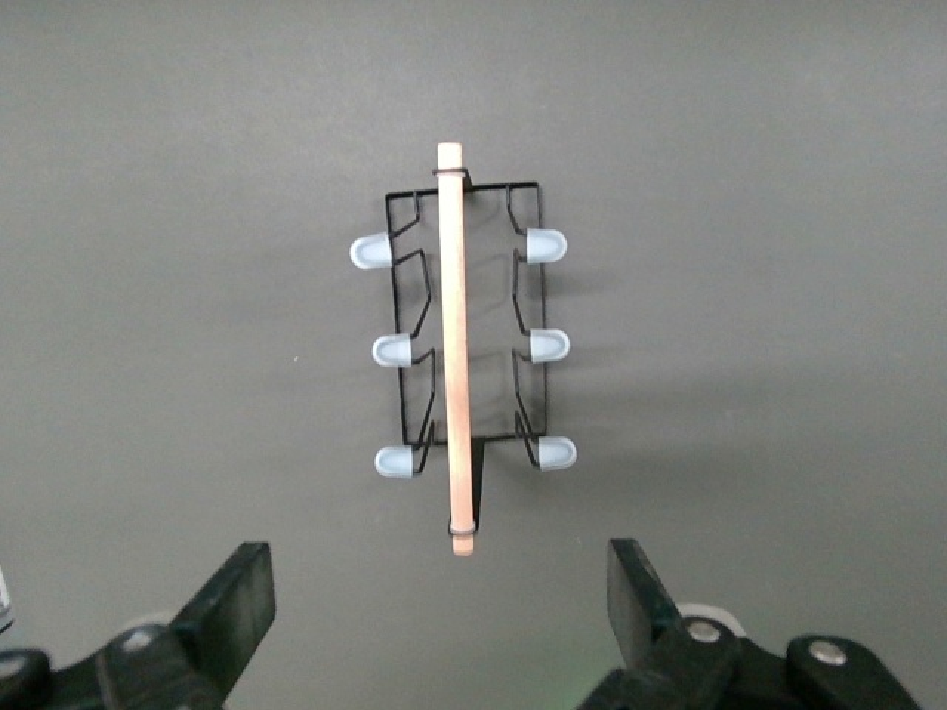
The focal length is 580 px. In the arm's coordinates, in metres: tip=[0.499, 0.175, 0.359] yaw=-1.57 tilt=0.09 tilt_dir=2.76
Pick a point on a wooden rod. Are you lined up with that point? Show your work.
Wooden rod: at (449, 151)
Where the gripper would land: (472, 407)
Error right in the image ≈ -0.009 m
Error up in the image ≈ 0.150 m
Image right, in the arm's axes = (cos(yaw), sin(yaw)) = (cos(-1.57), sin(-1.57)) = (0.001, -1.000)
Image up, in the arm's axes = (-sin(yaw), cos(yaw)) = (1.000, 0.001)
Move = error right × image right + error up × image up = -0.009 × (0.001, -1.000) + 0.150 × (1.000, 0.001) = (0.150, 0.009) m
Target = tip + move = (0.499, 0.175) + (0.150, 0.009) = (0.649, 0.184) m
Length of the move = √(0.150² + 0.009²) = 0.150 m
Lined up (within 0.02 m)? 0.150 ≥ 0.02, so no
